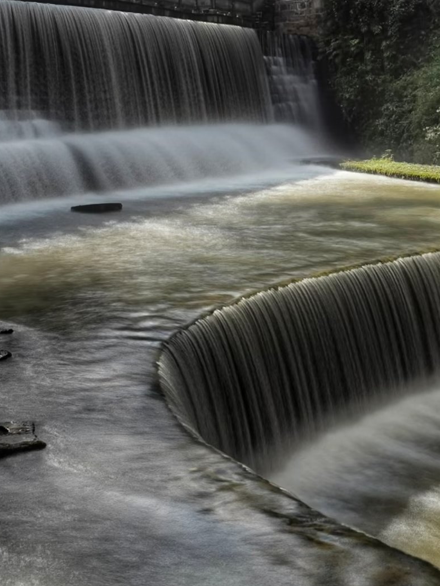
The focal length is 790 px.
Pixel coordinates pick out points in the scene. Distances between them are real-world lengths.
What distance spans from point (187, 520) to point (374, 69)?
20707 mm

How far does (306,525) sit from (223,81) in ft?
57.6

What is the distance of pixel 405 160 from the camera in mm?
20872

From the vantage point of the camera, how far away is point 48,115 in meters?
15.6

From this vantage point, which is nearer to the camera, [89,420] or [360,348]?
[89,420]

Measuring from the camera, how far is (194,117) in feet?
61.8

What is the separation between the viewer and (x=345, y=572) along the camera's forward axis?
2.98 m

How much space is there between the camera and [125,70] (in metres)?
17.1

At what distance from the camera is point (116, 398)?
463cm

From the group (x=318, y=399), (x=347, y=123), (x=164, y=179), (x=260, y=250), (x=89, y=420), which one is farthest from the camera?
(x=347, y=123)

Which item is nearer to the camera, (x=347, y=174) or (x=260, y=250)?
(x=260, y=250)

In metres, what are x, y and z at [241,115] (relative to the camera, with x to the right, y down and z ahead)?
(0.58, -4.65, 20.36)

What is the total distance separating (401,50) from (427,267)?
16.0 m

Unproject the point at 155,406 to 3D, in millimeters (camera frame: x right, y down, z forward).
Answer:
(-357, 617, 4513)

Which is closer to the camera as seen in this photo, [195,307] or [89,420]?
[89,420]

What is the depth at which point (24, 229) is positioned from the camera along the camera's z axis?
1021 cm

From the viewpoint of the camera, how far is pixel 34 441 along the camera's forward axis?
4.04 metres

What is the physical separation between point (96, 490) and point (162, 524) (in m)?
0.43

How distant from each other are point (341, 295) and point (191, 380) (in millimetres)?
2059

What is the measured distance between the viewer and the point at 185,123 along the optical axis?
18.6 meters

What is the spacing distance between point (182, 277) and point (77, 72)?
400 inches

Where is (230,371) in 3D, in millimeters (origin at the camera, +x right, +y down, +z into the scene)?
(74, 537, 5679)

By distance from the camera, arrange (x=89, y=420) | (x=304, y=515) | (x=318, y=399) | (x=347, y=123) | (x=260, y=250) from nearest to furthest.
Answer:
(x=304, y=515)
(x=89, y=420)
(x=318, y=399)
(x=260, y=250)
(x=347, y=123)
